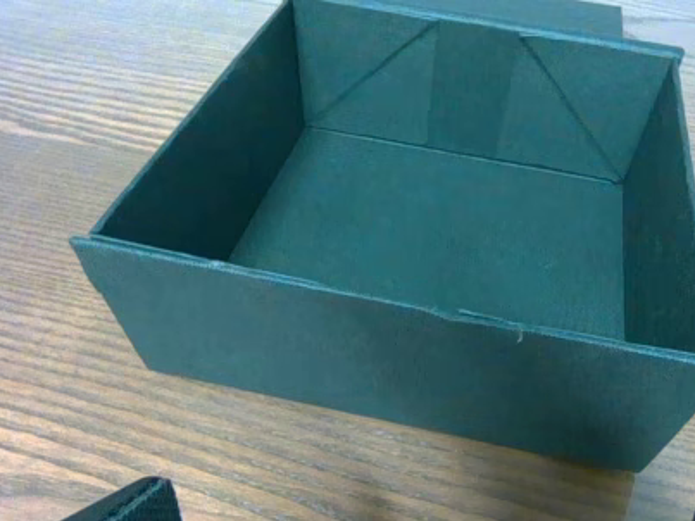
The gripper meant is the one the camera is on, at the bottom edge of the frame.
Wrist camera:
Question: left or right of the jaws: the box at pixel (395, 247)
Answer: Left.

Question: How much more must the gripper move forward for its fingers to be level with the box at pixel (395, 247)? Round it.
Answer: Approximately 20 centimetres.

